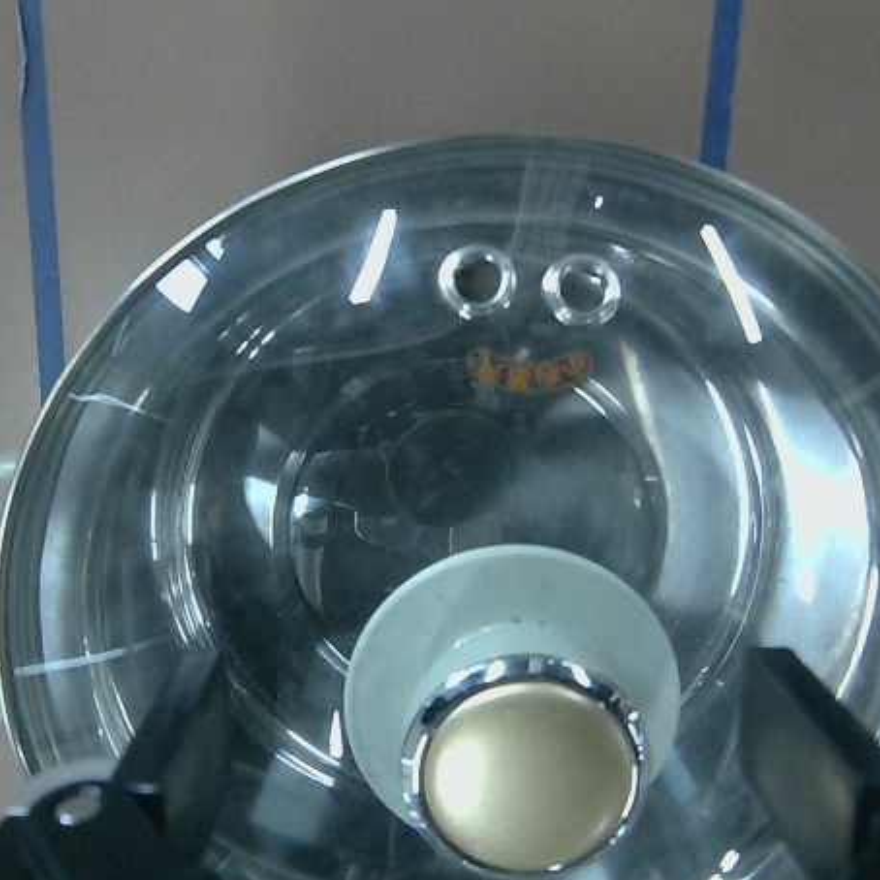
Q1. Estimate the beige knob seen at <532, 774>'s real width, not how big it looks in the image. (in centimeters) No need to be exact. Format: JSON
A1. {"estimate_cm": 4}

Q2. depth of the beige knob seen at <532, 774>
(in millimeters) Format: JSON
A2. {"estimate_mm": 155}

